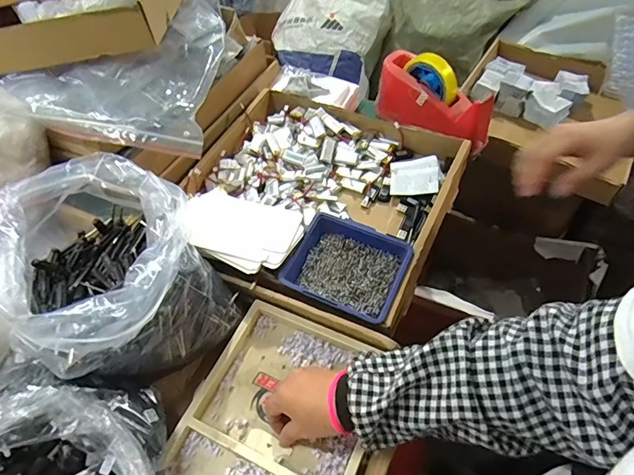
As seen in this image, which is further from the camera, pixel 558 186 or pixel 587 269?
pixel 587 269

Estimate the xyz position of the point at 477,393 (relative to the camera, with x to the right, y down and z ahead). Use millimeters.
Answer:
(126, 123, 337)

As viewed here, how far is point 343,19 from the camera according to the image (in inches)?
53.88

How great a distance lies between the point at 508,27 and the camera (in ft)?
5.158

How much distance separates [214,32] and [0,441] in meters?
0.602

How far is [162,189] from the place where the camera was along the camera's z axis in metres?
0.481

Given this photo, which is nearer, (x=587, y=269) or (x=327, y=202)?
(x=327, y=202)

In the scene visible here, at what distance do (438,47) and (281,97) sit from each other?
2.802 ft

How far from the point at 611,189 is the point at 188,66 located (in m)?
0.778

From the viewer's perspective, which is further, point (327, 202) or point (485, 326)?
point (327, 202)

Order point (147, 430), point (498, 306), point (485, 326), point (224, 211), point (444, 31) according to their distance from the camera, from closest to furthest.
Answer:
point (485, 326) < point (147, 430) < point (224, 211) < point (498, 306) < point (444, 31)

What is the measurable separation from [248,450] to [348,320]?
0.177 meters

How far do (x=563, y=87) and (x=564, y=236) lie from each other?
0.351 metres

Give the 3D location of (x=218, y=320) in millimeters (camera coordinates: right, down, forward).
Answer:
(-117, 99, 509)

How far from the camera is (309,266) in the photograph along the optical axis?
56.8cm

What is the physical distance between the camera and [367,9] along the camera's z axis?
1.402m

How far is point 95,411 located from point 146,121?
35.9cm

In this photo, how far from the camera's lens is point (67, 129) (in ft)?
1.871

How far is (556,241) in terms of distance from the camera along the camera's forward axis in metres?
1.059

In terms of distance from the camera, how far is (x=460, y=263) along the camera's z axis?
4.112ft

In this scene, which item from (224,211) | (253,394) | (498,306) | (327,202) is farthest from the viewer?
(498,306)

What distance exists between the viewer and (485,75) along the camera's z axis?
1.003 metres

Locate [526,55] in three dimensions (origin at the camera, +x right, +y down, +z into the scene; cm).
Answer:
(53.2, -46.1, 108.5)
